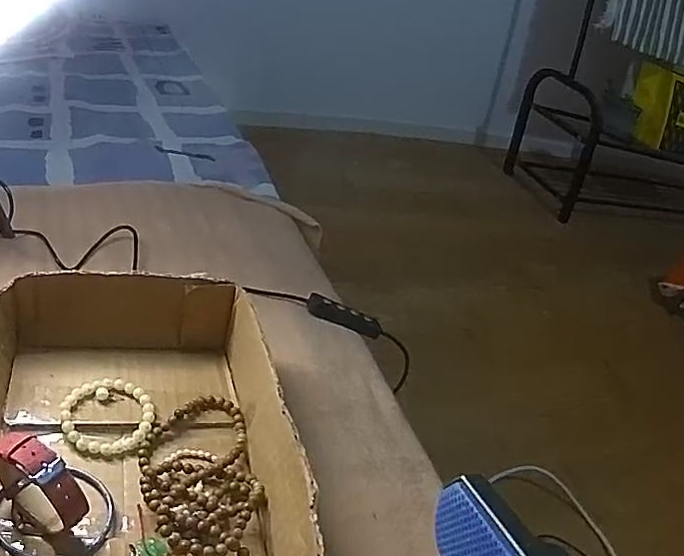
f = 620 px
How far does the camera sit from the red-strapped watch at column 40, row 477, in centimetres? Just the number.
25.5
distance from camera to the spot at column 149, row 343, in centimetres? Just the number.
42.4
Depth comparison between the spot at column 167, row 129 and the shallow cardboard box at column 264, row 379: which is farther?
spot at column 167, row 129
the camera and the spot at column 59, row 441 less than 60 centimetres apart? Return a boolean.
true
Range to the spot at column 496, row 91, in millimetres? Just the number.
2100
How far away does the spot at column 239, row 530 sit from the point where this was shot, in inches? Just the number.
11.8
